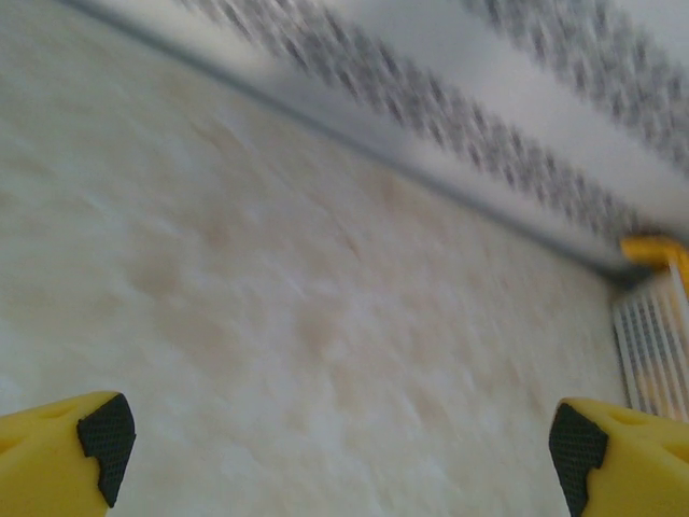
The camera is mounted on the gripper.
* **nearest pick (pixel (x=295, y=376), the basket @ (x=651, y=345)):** Pixel (x=295, y=376)
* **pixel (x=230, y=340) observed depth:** 0.32 metres
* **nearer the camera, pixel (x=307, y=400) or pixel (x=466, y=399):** Pixel (x=307, y=400)
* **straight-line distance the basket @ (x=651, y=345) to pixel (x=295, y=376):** 0.49 metres
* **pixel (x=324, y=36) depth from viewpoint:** 0.38 metres
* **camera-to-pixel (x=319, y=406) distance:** 0.33 metres
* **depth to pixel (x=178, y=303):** 0.31 metres
